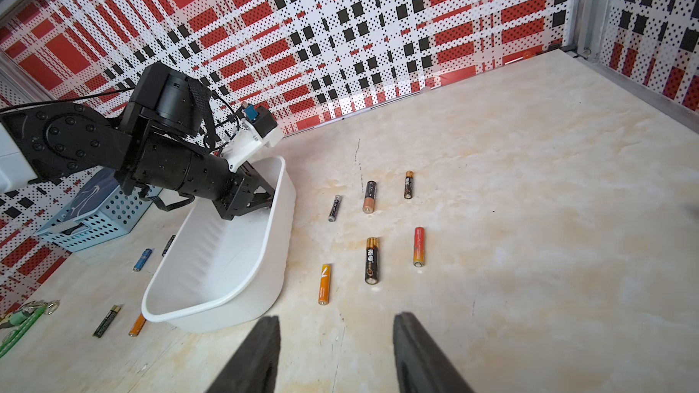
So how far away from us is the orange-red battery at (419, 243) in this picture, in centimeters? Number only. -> 27.8
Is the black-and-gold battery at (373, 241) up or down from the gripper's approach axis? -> down
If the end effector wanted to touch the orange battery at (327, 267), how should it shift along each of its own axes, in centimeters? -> left 0.9; down 12.4; forward 16.9
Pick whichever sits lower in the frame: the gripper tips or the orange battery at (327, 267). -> The gripper tips
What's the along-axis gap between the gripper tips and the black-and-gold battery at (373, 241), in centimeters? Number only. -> 18.0
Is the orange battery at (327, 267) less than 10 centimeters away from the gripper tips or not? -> No
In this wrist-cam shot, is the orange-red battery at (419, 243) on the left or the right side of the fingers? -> right
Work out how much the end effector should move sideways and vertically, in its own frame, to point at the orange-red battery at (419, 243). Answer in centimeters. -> right 9.1; down 8.6
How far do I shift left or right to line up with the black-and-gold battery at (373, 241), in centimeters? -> right 4.5
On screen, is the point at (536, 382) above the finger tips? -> No
